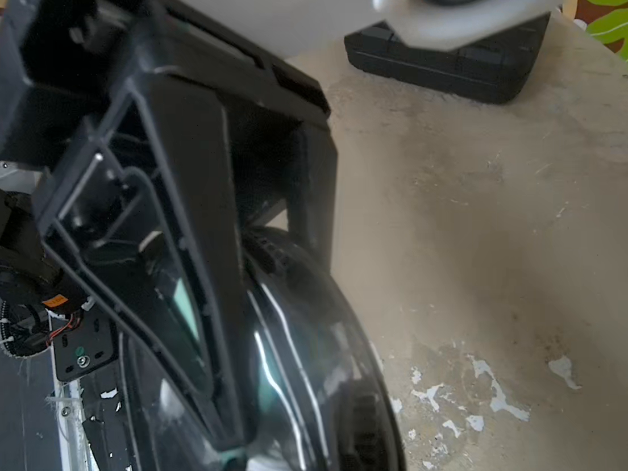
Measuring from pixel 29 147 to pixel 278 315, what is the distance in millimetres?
76

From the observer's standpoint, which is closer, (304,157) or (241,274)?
(241,274)

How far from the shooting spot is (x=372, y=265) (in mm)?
449

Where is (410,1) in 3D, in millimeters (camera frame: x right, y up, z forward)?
(19, 44, 83)

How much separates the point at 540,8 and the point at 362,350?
82 millimetres

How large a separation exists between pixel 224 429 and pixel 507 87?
1.796 ft

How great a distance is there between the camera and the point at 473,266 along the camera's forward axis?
1.435ft

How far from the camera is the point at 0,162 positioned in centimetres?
9.6

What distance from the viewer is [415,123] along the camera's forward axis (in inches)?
21.51

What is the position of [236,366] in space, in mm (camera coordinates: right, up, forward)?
(-18, -29, 86)

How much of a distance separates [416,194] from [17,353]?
20.08 inches

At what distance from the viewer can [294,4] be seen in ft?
0.328

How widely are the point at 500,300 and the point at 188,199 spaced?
407 millimetres

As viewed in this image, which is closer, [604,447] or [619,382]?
[604,447]

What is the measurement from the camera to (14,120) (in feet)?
0.287

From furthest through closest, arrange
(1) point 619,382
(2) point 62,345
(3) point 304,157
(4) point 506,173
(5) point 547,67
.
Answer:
(5) point 547,67
(4) point 506,173
(2) point 62,345
(1) point 619,382
(3) point 304,157

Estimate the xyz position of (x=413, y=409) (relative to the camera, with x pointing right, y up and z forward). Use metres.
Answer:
(0.096, -0.159, 0.371)

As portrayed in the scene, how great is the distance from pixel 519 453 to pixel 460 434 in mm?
50

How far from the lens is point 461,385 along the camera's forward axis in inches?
14.90

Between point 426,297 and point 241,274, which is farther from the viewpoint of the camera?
point 426,297

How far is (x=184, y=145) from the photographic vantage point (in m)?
0.083

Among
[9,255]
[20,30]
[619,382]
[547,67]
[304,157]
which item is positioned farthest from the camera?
[547,67]

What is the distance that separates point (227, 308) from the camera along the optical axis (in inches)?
3.39
